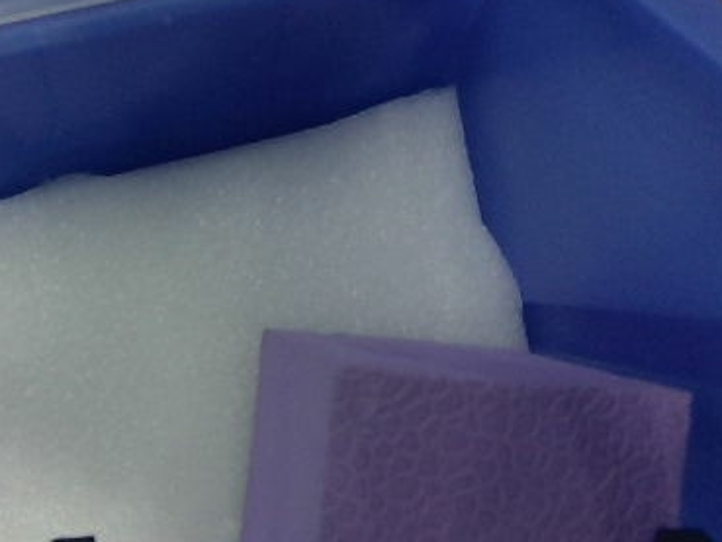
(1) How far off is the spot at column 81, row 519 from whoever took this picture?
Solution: ~183 mm
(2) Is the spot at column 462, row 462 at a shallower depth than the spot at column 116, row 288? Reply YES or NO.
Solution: YES
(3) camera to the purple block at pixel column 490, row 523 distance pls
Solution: ~142 mm
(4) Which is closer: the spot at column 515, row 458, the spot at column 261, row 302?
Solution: the spot at column 515, row 458
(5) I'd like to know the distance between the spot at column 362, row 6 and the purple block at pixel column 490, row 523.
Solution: ~95 mm
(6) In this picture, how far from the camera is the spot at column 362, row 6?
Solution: ~170 mm
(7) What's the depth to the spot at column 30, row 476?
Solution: ~180 mm
